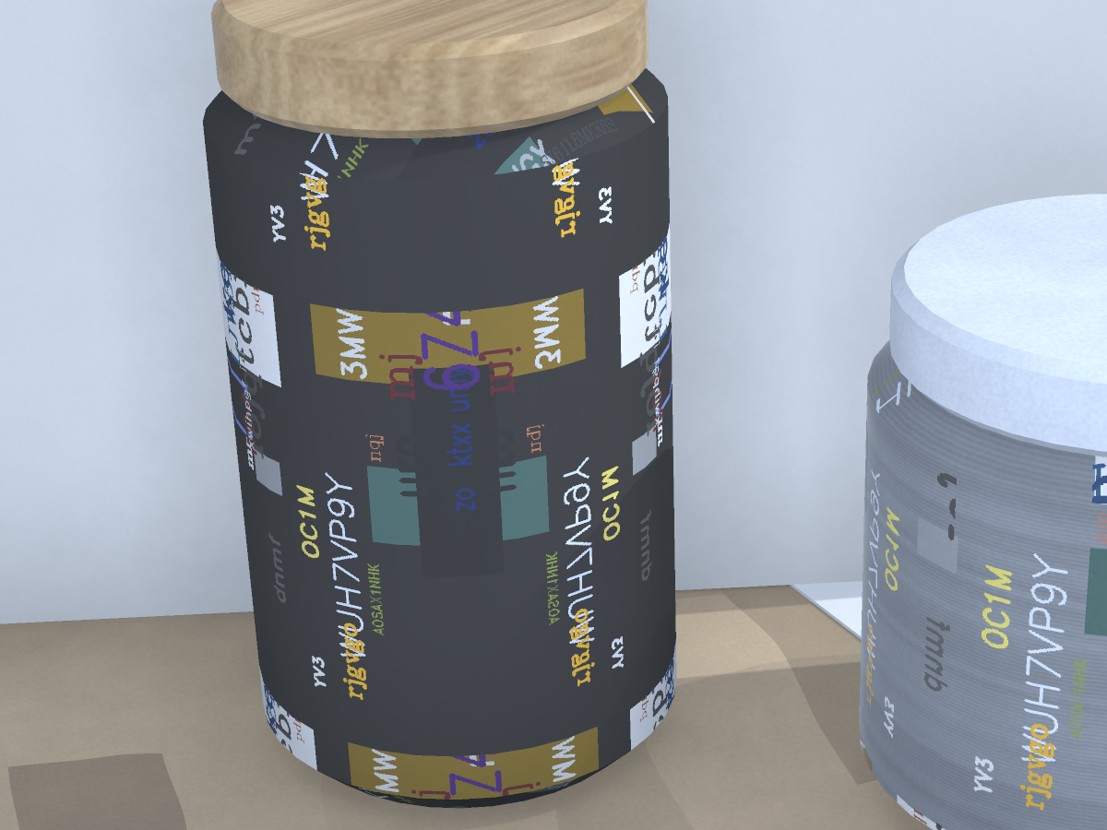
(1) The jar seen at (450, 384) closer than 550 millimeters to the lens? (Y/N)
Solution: Y
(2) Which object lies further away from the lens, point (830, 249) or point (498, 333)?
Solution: Point (830, 249) is further away.
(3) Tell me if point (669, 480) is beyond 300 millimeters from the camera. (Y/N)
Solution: Y
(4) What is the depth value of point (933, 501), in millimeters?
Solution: Close to 365 millimeters.
